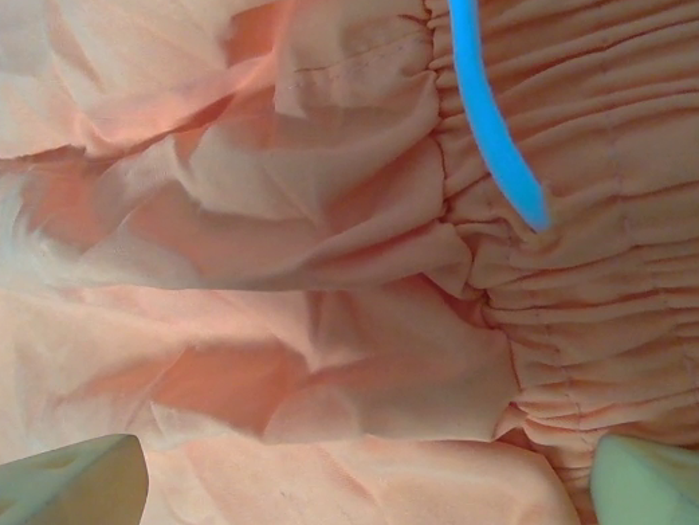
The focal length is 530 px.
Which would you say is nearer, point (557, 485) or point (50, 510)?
point (50, 510)

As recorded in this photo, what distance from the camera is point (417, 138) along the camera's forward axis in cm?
9.9

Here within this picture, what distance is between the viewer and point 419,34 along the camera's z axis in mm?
98

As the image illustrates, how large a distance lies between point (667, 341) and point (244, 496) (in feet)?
0.372

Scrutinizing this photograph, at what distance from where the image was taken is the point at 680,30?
76mm

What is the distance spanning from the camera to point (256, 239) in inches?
4.51

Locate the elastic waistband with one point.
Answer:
(640, 231)

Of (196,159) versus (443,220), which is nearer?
(443,220)

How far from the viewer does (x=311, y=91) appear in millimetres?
108

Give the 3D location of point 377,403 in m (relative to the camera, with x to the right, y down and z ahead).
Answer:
(0.005, 0.027, 0.100)

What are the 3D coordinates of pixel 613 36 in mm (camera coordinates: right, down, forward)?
(42, -36, 81)

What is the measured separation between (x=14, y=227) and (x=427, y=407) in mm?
128

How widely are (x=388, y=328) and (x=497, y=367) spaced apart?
0.022 metres

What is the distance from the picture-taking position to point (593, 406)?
87mm

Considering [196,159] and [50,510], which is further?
[196,159]

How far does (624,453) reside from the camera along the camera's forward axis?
0.084m

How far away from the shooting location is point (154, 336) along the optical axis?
0.146m

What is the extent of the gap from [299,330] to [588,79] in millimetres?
75

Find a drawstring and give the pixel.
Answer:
(486,110)
